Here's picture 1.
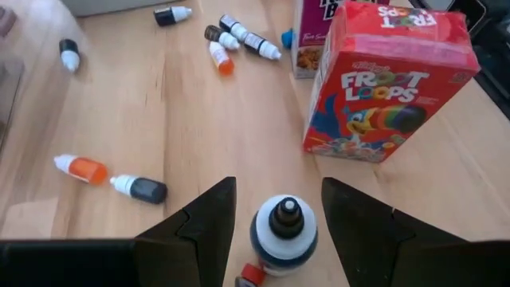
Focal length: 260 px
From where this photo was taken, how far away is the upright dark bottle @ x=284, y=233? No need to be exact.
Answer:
11 cm
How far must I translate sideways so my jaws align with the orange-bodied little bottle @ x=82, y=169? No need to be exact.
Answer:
left 16 cm
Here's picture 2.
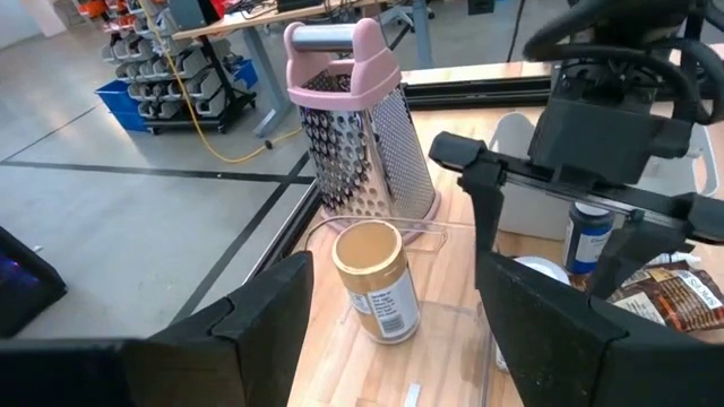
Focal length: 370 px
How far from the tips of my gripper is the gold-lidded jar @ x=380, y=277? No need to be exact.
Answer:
17 cm
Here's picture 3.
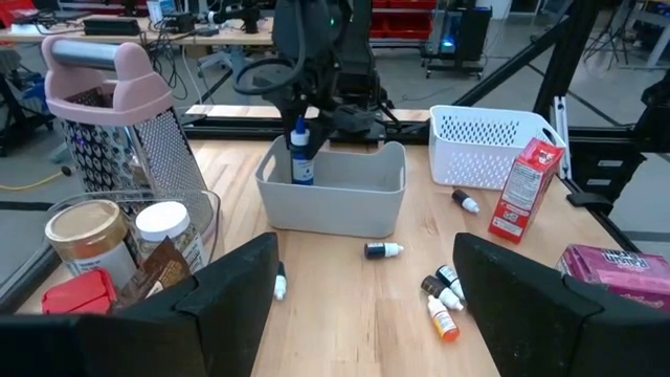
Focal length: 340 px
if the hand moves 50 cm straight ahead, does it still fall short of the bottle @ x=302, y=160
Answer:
no
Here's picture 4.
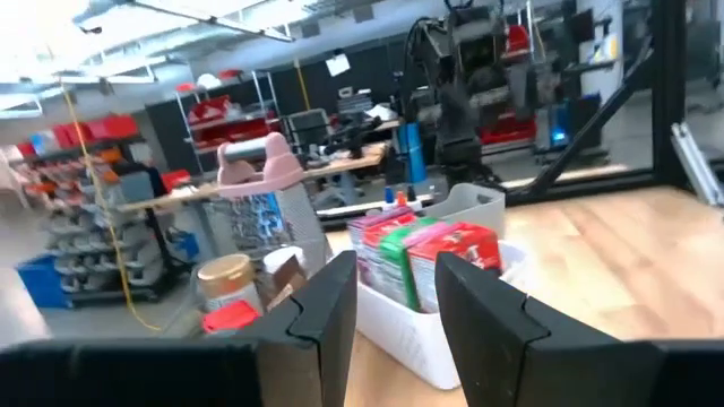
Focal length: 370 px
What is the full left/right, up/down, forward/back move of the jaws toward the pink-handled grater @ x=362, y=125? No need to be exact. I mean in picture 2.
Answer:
left 1 cm, up 1 cm, forward 27 cm
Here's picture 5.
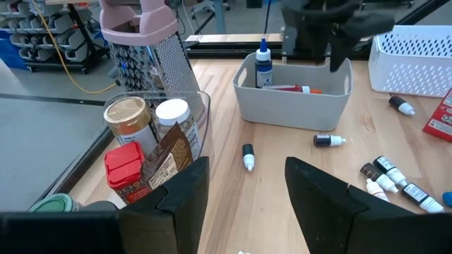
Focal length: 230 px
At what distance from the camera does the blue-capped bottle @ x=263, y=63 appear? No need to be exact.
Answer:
45 cm
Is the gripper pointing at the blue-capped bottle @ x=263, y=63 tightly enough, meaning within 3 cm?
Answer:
no
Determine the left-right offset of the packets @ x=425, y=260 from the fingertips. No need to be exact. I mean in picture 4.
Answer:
right 4 cm
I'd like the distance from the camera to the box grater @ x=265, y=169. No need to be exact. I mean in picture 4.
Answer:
47 cm
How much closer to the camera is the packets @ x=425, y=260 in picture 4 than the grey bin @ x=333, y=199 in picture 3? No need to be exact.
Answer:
10 cm
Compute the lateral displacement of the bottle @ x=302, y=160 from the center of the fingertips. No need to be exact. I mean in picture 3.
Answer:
left 6 cm
